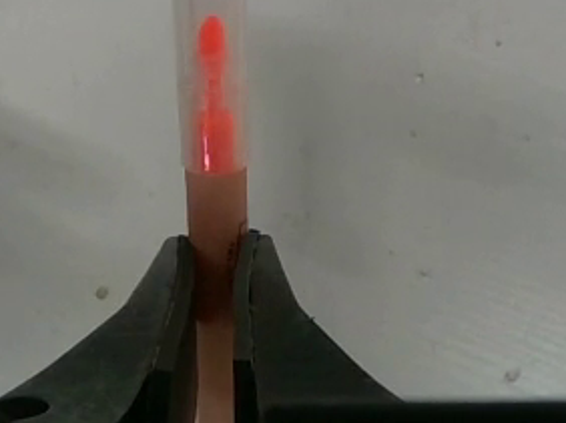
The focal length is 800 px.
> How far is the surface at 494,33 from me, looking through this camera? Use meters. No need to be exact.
0.20m
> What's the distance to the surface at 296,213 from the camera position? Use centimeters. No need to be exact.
23cm
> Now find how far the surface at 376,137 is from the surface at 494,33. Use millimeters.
41mm
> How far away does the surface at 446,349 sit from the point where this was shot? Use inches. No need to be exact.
9in
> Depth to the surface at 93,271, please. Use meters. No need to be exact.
0.26m
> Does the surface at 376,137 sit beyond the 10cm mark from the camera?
yep
